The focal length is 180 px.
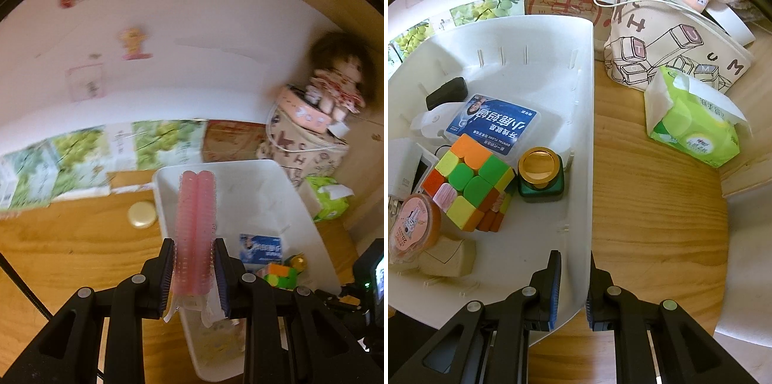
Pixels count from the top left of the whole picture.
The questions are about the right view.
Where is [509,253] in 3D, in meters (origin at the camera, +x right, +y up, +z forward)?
(-0.067, -0.058, 0.157)

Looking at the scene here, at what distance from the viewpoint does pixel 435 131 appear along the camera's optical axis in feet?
0.508

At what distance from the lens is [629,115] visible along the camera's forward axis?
0.232 metres

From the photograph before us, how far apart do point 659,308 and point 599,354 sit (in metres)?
0.153

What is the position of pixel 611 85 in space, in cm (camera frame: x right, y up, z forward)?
(4.9, 16.5, 24.5)

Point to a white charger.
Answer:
(396, 171)

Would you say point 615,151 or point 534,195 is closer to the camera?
point 534,195

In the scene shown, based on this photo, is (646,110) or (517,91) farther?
(646,110)

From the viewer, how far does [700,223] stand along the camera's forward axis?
0.681ft

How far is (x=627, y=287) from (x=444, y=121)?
0.281m

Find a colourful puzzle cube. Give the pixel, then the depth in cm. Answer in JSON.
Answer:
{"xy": [467, 180], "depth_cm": 11.4}

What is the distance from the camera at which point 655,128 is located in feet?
0.668

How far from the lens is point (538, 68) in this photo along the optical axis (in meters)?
0.225

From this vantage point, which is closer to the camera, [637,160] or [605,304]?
[605,304]

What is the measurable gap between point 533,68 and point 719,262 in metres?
0.399

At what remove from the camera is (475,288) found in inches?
5.29

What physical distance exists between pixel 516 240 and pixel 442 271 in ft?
0.266

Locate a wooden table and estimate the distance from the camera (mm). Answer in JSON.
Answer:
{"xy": [650, 213], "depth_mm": 198}

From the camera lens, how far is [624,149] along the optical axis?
0.214 meters

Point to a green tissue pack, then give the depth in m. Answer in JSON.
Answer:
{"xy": [695, 133], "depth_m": 0.187}

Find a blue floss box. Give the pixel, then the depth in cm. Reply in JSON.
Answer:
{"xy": [493, 124], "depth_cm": 15.1}

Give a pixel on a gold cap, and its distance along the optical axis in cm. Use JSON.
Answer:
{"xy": [540, 177], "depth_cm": 13.8}

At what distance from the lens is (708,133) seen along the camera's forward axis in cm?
18.0
